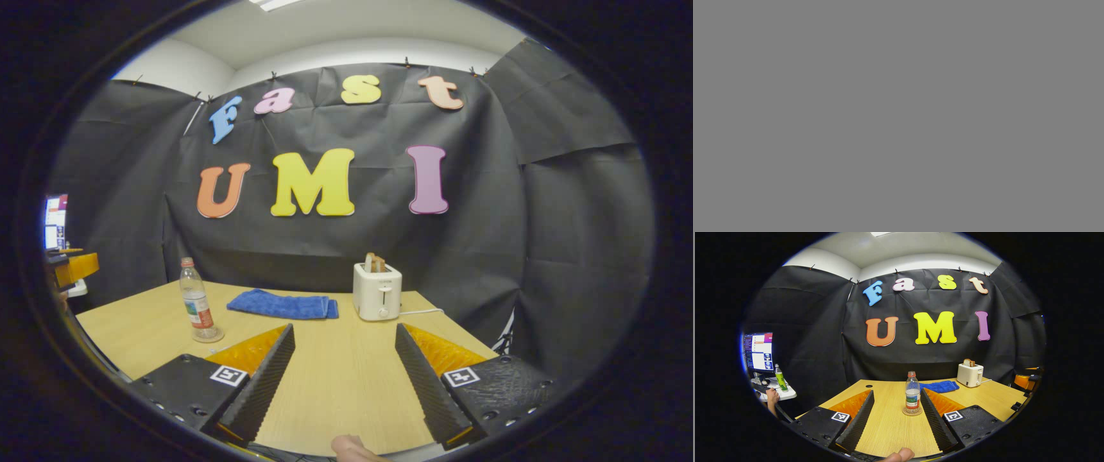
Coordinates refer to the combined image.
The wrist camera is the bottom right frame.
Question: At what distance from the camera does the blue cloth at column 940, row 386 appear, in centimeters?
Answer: 56.5

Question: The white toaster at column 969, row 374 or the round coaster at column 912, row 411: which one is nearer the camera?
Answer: round coaster

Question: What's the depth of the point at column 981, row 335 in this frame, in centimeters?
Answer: 61.9

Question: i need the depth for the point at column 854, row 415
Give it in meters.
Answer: 0.071

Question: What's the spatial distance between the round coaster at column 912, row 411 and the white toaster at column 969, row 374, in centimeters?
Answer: 44.8

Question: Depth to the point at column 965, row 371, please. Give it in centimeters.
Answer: 56.3

